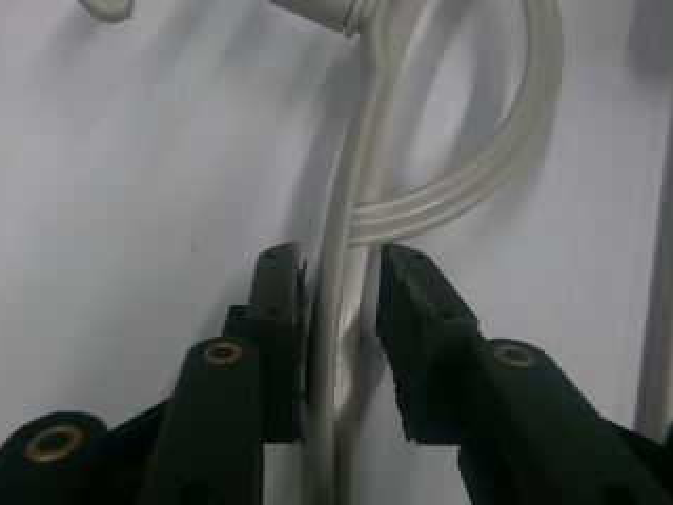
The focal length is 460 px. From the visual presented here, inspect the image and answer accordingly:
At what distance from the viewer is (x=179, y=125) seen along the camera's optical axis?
0.141 meters

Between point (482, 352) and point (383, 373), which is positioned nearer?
point (482, 352)

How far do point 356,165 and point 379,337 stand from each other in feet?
0.123

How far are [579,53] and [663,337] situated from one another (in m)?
0.093

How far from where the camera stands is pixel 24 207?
0.422ft

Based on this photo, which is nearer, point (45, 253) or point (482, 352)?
point (482, 352)

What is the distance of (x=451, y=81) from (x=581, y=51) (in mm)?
45

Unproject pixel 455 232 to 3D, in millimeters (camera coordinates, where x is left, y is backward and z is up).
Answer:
(-33, -132, 6)

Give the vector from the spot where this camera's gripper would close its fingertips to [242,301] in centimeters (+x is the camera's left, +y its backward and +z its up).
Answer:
(2.6, -0.8, -0.6)

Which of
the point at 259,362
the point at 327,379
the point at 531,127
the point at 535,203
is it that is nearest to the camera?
the point at 259,362

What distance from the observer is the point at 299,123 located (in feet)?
0.469

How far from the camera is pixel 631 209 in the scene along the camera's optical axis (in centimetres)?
13.8

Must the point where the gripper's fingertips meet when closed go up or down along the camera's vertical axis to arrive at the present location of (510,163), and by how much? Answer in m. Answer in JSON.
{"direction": "up", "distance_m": 0.028}

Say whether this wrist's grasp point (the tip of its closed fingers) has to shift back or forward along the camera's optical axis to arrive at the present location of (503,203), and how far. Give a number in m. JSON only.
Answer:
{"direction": "forward", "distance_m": 0.023}

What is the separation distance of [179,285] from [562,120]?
126 millimetres

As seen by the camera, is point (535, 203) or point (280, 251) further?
point (535, 203)

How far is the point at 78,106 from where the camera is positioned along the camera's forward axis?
14.2 centimetres

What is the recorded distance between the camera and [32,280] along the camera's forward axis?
0.397 feet

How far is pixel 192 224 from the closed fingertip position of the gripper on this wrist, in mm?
48

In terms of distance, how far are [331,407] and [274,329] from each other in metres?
0.024

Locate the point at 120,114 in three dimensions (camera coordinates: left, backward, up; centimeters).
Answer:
(6.9, -14.1, 4.4)

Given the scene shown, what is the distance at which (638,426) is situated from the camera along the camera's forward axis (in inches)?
3.98

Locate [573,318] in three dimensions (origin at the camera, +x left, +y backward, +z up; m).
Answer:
(-0.062, -0.126, -0.018)

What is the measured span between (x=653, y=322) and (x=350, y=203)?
9.0cm

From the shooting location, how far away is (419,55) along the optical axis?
15.3cm

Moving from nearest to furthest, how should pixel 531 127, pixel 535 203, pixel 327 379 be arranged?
1. pixel 327 379
2. pixel 531 127
3. pixel 535 203

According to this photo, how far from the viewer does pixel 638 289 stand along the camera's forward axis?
130mm
